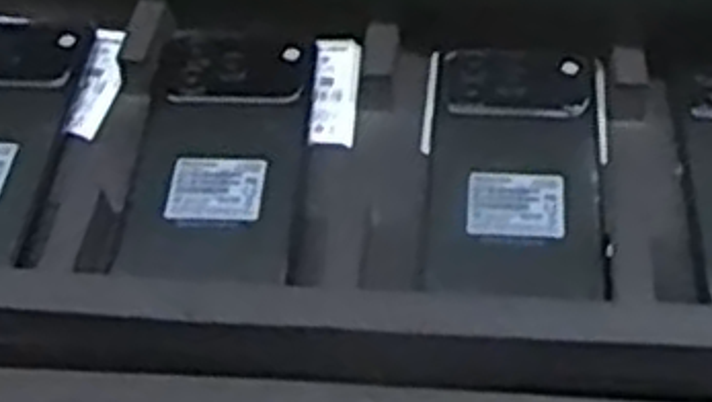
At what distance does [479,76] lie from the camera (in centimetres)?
56.6

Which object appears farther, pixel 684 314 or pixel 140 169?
pixel 140 169

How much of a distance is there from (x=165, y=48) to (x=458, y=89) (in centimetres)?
14.6

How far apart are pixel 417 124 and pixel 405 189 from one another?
0.156ft

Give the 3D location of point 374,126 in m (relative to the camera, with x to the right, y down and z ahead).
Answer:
(0.009, -0.035, 0.564)

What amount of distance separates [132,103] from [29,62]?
5.6 centimetres

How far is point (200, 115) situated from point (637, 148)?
0.200 metres

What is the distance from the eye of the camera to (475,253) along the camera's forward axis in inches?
19.31

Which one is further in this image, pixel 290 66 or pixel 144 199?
pixel 290 66

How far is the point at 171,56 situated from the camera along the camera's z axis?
0.587m

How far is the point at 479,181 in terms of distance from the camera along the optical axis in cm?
51.7

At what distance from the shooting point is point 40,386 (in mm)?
482

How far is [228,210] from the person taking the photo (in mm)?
513

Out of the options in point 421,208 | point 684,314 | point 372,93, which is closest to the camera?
point 684,314

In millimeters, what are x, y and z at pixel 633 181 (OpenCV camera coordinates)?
(121, -8, 518)

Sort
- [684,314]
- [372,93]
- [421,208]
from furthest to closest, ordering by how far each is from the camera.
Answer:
[372,93] > [421,208] > [684,314]

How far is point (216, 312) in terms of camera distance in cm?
46.5

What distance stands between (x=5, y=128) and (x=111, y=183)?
2.61 inches

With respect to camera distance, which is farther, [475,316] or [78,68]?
[78,68]

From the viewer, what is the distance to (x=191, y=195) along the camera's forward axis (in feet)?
1.701

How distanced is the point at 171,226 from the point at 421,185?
11.0cm

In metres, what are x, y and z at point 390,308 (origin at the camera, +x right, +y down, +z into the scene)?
(0.014, 0.042, 0.465)

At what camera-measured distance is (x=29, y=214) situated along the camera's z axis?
1.705 ft
